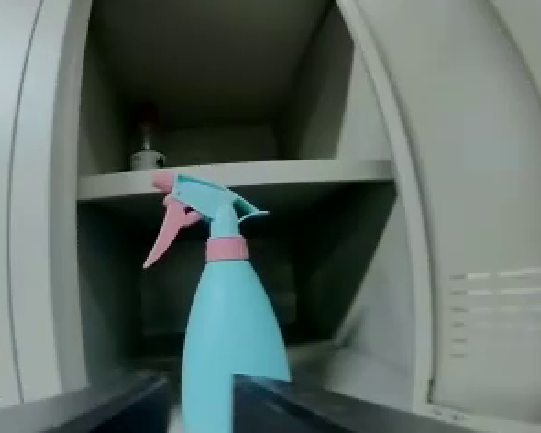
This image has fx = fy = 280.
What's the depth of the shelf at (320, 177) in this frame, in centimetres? About 24.6 cm
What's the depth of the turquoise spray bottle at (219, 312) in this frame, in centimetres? About 17.0 cm
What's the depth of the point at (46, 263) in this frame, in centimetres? About 13.0 cm
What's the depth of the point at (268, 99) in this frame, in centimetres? About 51.8 cm
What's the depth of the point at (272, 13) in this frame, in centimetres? About 31.3 cm
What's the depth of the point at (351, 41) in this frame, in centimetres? About 30.7 cm
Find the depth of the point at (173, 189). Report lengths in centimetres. About 19.1 cm
